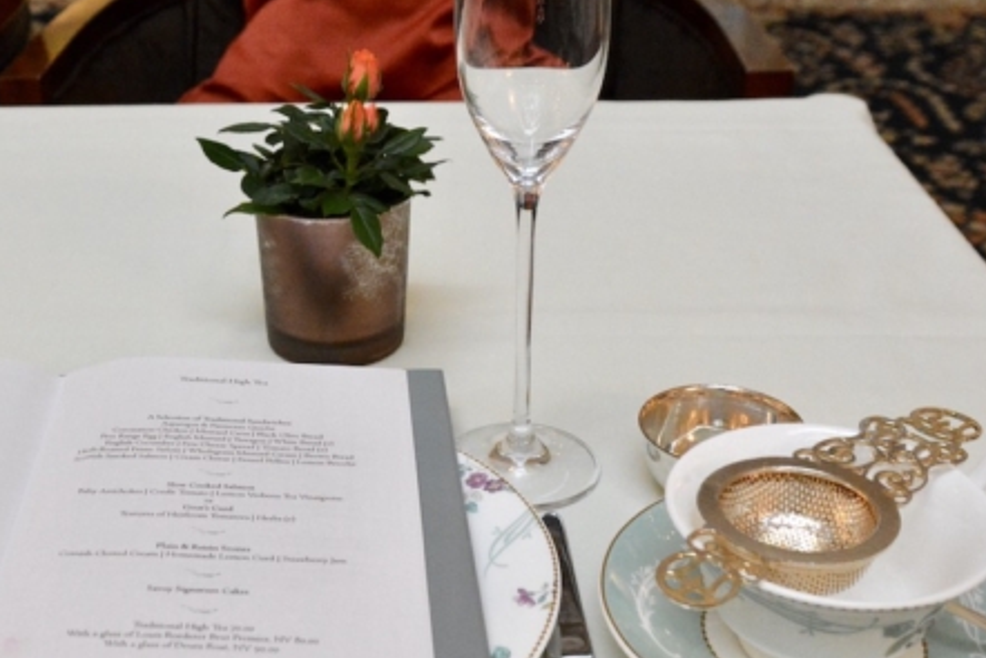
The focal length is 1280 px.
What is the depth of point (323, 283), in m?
0.64
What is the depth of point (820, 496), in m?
0.44
